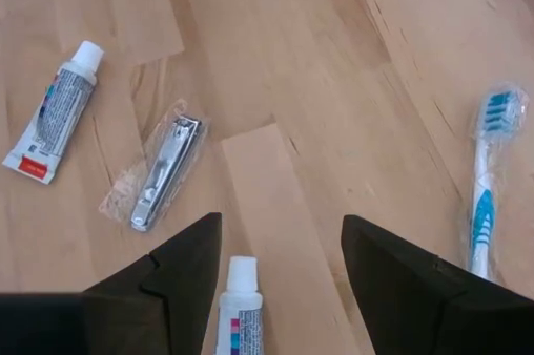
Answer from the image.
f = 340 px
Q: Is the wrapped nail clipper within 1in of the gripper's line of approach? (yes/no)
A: no
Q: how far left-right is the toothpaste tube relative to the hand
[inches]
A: About 5.8in to the left, I think.
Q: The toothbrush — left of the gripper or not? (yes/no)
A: no
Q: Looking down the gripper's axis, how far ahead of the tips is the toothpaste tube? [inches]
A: About 5.2in along the axis.
